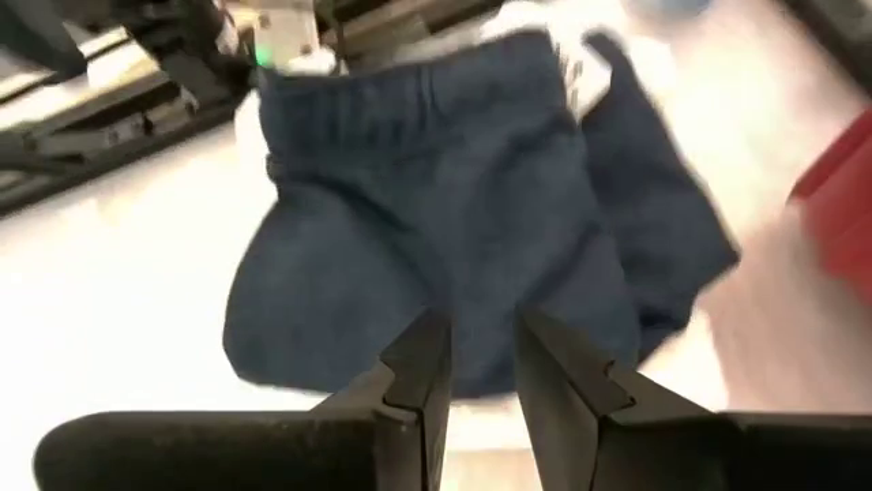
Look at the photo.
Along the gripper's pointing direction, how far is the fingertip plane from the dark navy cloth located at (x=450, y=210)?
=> 10.6 centimeters
